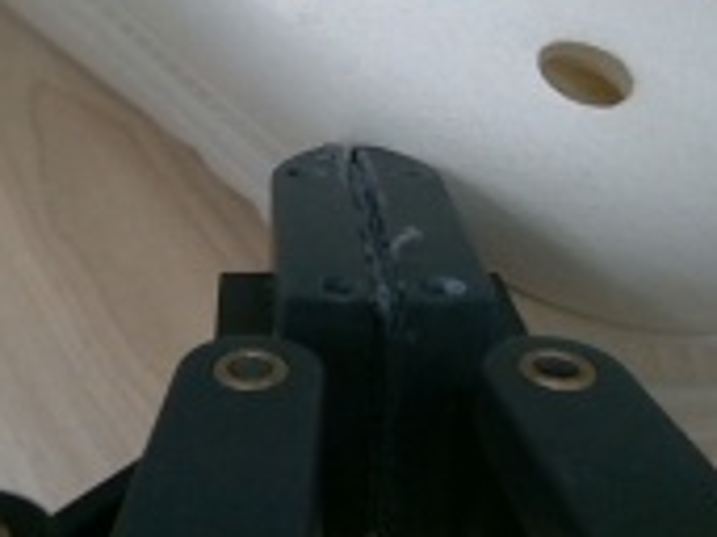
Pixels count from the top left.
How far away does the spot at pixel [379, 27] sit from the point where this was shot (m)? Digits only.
0.102
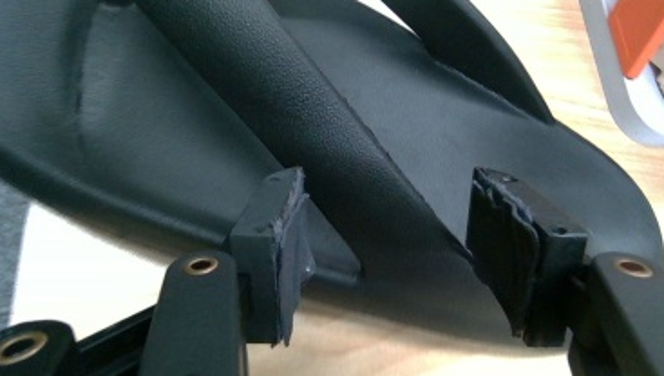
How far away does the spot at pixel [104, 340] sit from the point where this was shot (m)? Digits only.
0.062
